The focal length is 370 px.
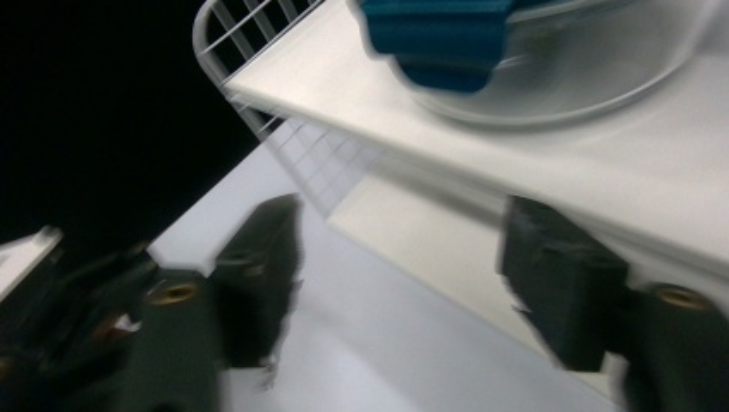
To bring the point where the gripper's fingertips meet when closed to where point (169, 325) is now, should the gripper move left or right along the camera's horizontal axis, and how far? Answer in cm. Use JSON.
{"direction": "left", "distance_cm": 4.1}

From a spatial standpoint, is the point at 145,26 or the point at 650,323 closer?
the point at 650,323

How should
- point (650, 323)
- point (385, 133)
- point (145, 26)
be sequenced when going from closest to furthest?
point (650, 323)
point (385, 133)
point (145, 26)

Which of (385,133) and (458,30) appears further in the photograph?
(385,133)

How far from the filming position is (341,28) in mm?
277

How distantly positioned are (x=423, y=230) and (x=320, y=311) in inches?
5.10

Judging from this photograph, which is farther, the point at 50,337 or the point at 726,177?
the point at 50,337

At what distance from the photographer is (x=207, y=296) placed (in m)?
0.070

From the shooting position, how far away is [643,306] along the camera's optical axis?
0.066 m

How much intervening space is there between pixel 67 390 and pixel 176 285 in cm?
23.6

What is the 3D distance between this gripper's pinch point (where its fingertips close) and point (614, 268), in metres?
0.058

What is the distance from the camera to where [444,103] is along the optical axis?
17.9cm

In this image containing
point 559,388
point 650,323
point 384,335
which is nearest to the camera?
point 650,323

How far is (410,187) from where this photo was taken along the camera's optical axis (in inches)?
15.93

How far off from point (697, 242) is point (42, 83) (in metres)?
0.952

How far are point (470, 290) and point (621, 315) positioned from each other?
254 mm

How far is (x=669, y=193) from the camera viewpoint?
0.392 ft

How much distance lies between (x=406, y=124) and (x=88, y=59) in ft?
2.707

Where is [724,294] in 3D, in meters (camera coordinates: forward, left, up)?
(0.248, -0.242, -0.059)

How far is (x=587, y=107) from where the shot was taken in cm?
14.6

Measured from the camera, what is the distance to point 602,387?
24.5 cm

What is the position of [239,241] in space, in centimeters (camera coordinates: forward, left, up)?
(8.0, 2.7, -0.7)

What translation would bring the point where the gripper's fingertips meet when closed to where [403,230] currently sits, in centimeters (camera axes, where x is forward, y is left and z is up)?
(26.2, -3.1, -1.6)

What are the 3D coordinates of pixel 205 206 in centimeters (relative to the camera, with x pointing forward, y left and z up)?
(54.1, 22.8, 0.0)

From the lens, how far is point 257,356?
0.079 m

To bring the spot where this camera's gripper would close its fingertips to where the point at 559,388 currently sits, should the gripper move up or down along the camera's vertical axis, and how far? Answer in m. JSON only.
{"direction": "down", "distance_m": 0.121}

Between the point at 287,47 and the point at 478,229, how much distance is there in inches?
8.95
